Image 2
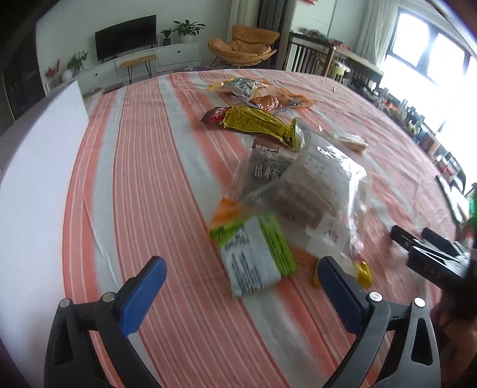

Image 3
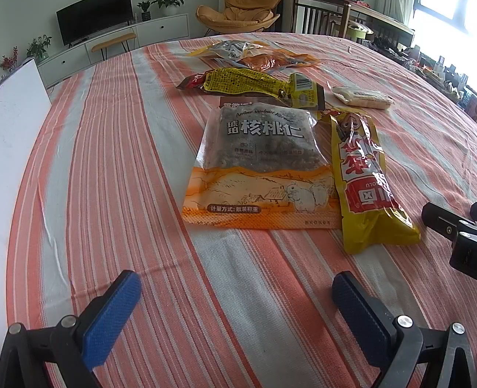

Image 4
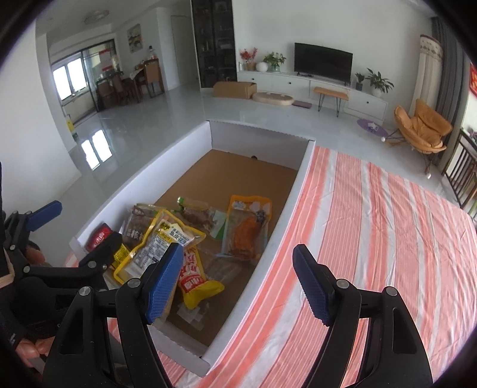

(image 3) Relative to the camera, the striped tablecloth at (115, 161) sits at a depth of 6.6 inches.
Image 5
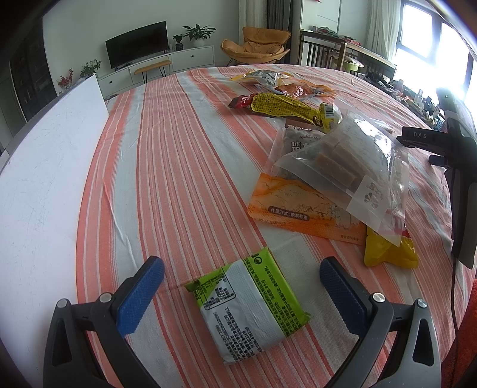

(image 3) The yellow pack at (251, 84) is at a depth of 9.1 inches.
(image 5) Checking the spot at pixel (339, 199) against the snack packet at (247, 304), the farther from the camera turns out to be the spot at pixel (339, 199).
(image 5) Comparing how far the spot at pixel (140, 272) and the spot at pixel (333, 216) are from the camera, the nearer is the spot at pixel (140, 272).
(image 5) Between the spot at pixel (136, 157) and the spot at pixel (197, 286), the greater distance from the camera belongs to the spot at pixel (136, 157).
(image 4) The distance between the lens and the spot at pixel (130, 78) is 111.6 inches.
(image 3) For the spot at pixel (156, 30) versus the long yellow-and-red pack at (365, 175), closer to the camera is the long yellow-and-red pack at (365, 175).
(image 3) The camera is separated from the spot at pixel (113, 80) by 11.5 inches.
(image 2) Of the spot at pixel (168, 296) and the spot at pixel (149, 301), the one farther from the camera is the spot at pixel (168, 296).
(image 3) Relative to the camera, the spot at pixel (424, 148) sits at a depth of 7.7 inches.
